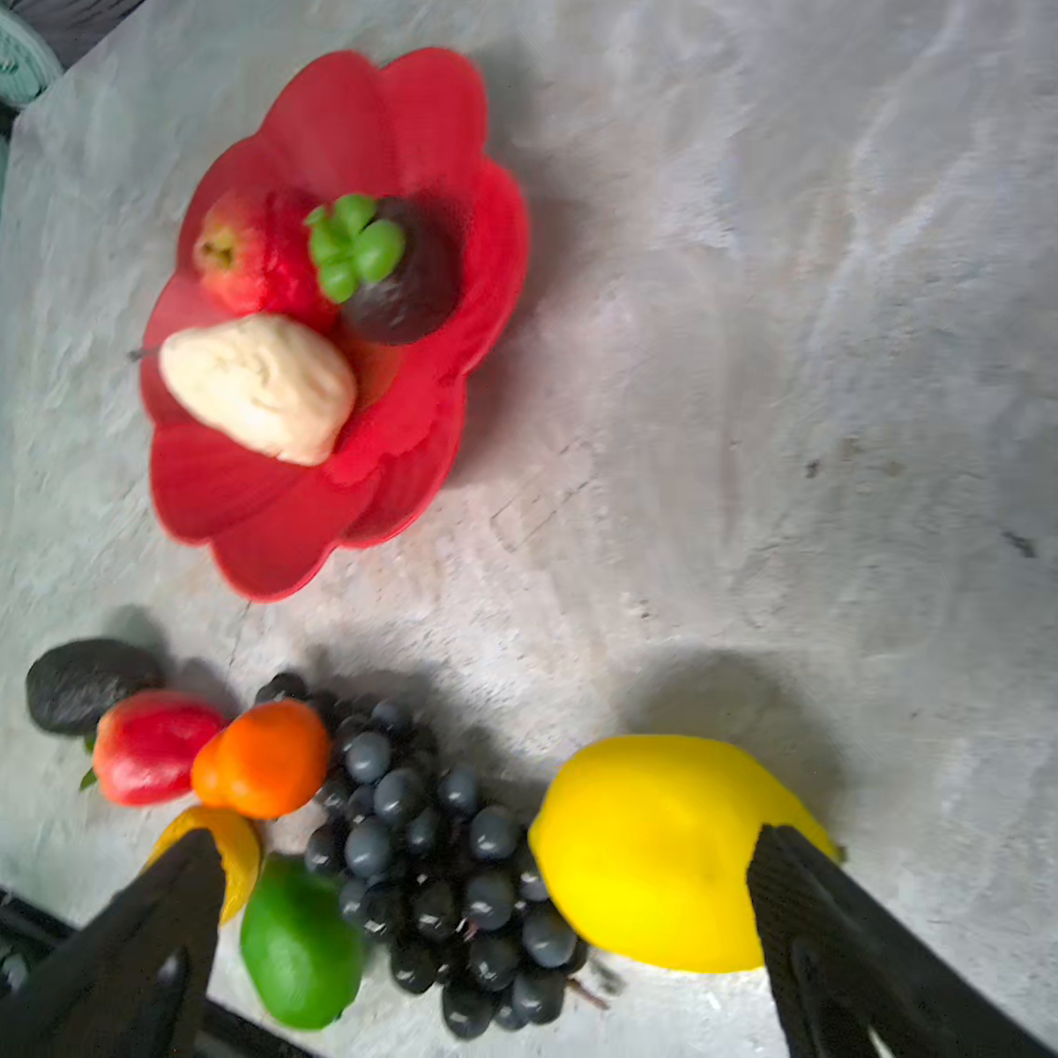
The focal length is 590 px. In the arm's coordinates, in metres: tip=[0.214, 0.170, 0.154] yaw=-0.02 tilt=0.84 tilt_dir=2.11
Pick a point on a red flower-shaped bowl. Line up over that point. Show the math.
Red flower-shaped bowl: at (369, 130)
Spot straight below the gripper: (640, 769)
Gap right in the picture ≈ -0.127 m
Gap up in the picture ≈ 0.277 m
Picture right, in the arm's axes = (cos(yaw), sin(yaw)) = (cos(-0.02), sin(-0.02)) = (1.000, -0.020)
Picture up, in the arm's axes = (-sin(yaw), cos(yaw)) = (0.020, 1.000)
Move = gap right × picture right + gap up × picture up = -0.127 × (1.000, -0.020) + 0.277 × (0.020, 1.000) = (-0.121, 0.280) m
New position = tip + move = (0.214, 0.170) + (-0.121, 0.280) = (0.093, 0.450) m
Length of the move = √((-0.121)² + 0.280²) = 0.305 m
Already lined up (within 0.02 m)? 0.305 ≥ 0.02, so no
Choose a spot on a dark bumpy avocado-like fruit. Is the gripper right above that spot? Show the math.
Dark bumpy avocado-like fruit: at (87, 674)
Spot straight below the gripper: (640, 769)
Gap right in the picture ≈ -0.340 m
Gap up in the picture ≈ 0.022 m
Picture right, in the arm's axes = (cos(yaw), sin(yaw)) = (cos(-0.02), sin(-0.02)) = (1.000, -0.020)
Picture up, in the arm's axes = (-sin(yaw), cos(yaw)) = (0.020, 1.000)
Move = gap right × picture right + gap up × picture up = -0.340 × (1.000, -0.020) + 0.022 × (0.020, 1.000) = (-0.340, 0.029) m
New position = tip + move = (0.214, 0.170) + (-0.340, 0.029) = (-0.126, 0.199) m
Length of the move = √((-0.340)² + 0.029²) = 0.341 m
Lined up (within 0.02 m)? 0.341 ≥ 0.02, so no
